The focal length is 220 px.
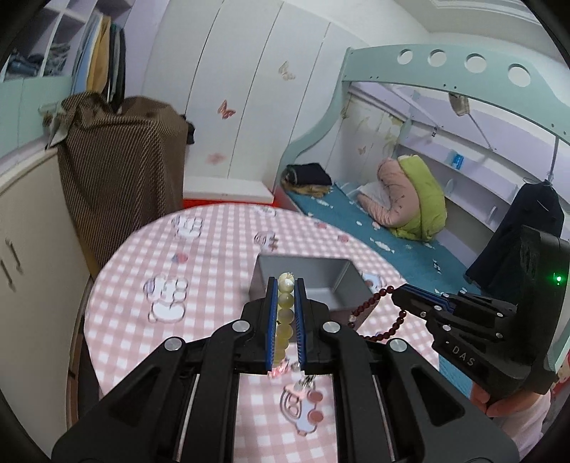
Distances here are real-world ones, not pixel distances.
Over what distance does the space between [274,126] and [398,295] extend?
1520 mm

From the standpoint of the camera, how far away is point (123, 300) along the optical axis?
214 mm

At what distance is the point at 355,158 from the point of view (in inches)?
71.71

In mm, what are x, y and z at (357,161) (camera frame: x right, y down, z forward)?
(651, -609, 1844)

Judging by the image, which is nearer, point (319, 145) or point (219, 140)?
point (219, 140)

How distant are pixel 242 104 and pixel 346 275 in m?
1.383

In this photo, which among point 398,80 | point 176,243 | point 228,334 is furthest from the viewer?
point 398,80

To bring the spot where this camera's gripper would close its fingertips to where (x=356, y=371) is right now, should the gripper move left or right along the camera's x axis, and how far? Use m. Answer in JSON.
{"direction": "right", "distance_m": 0.022}

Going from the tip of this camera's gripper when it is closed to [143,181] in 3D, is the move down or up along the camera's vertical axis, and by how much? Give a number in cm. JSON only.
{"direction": "up", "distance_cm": 20.2}

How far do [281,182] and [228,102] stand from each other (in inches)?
27.70

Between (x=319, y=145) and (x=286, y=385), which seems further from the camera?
(x=319, y=145)

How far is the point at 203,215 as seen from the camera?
1.448ft

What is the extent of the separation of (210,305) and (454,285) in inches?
54.01

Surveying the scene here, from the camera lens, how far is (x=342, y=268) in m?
0.324

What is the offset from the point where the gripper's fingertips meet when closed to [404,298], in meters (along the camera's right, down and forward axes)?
(0.106, 0.026, 0.036)

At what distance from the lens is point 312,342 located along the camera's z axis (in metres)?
0.073

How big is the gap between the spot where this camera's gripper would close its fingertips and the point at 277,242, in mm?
302

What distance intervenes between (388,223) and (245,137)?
1.158 metres

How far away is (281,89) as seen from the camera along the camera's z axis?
130.9 cm

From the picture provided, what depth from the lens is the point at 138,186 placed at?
636 mm

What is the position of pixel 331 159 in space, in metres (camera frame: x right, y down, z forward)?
(0.393, -0.587, 1.752)

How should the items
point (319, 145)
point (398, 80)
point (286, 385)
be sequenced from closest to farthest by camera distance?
point (286, 385)
point (398, 80)
point (319, 145)

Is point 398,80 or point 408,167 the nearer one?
point 398,80

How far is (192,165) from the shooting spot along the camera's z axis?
4.602 ft

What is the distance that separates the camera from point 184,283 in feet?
0.908

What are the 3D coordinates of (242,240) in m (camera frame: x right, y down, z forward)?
(-0.079, 0.022, 0.404)

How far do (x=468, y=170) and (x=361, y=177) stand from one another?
102.9cm
